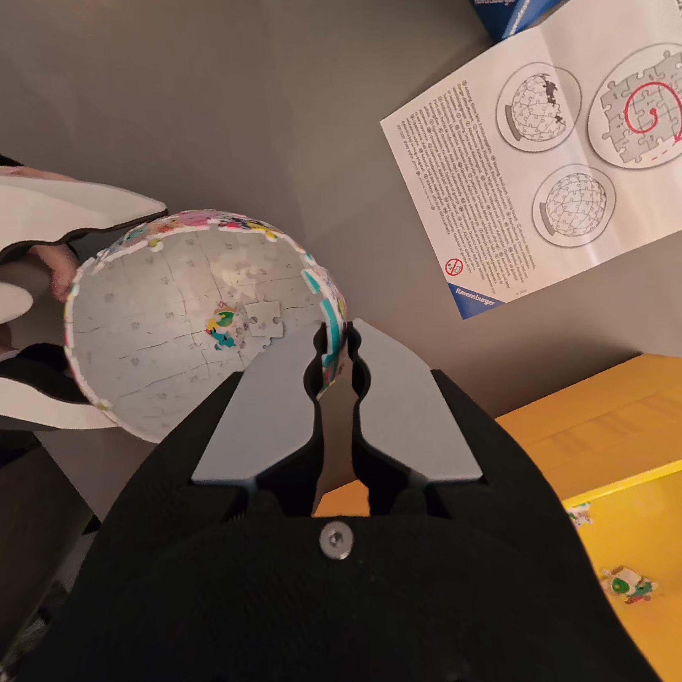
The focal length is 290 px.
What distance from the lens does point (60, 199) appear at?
4.43 inches

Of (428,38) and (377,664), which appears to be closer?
(377,664)

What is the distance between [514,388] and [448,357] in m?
0.054

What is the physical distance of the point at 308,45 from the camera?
19.2 cm

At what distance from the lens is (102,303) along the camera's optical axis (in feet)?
0.412

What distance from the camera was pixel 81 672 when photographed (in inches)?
1.47

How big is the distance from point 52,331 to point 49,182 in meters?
0.219

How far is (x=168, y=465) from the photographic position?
0.219 feet

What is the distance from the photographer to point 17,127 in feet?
0.759

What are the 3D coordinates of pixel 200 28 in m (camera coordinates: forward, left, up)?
(0.199, 0.098, 0.218)

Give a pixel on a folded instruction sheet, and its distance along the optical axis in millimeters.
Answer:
[534, 167], 185 millimeters

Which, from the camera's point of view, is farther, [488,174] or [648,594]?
[648,594]

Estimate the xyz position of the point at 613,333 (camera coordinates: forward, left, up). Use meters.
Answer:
(0.198, -0.189, 0.005)

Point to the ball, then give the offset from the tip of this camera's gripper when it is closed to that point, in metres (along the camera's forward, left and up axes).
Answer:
(147,332), offset (-0.001, 0.097, -0.003)

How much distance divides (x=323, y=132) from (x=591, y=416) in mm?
247

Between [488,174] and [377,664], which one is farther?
[488,174]

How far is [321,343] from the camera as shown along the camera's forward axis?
123mm

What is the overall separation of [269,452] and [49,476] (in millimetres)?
423

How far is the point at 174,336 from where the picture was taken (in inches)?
6.09
